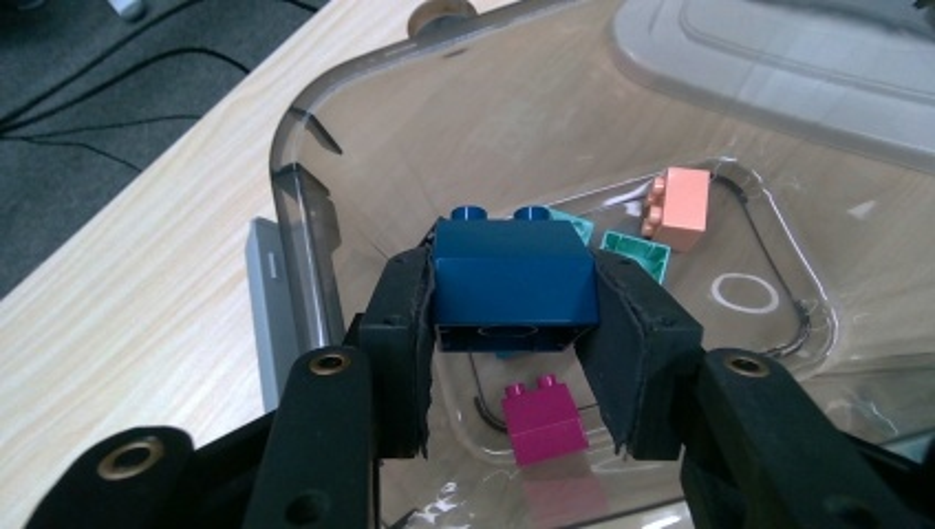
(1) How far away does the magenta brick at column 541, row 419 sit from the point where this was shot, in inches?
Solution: Approx. 8.1 inches
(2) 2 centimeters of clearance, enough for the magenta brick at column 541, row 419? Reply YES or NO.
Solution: NO
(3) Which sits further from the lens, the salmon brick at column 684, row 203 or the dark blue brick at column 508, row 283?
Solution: The salmon brick
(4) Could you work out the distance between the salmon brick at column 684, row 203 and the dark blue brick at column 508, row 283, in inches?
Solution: Approx. 6.6 inches
